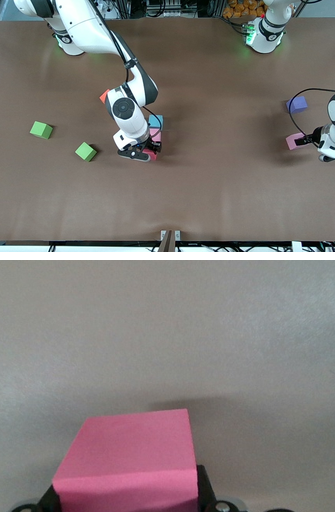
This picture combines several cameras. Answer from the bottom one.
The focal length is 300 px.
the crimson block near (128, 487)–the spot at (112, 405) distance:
113 mm.
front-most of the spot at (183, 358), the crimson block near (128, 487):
The crimson block near (128, 487).
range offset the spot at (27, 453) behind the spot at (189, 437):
93 mm.
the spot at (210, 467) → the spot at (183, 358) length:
80 mm.
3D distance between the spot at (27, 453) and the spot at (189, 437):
155 mm.
